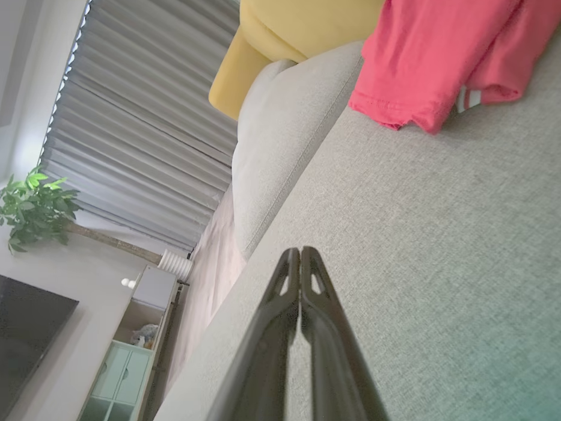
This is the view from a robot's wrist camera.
Q1. Depth estimate for the garment seen at x=441, y=58, please. Answer in cm. Don't guess: give "can't see it" if it isn't shown.
A1. 18 centimeters

Q2. Report the depth value at the surface at x=502, y=385. Answer in cm.
A2. 10 centimeters

Q3. Guess how far the surface at x=184, y=33 is from the lens. Answer in cm.
A3. 324 centimeters

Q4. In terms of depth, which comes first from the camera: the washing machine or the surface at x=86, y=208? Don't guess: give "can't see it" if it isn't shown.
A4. can't see it

Q5. How far is the potted plant from where the picture was taken in cm? Don't guess: give "can't see it" if it isn't shown.
A5. 292 centimeters

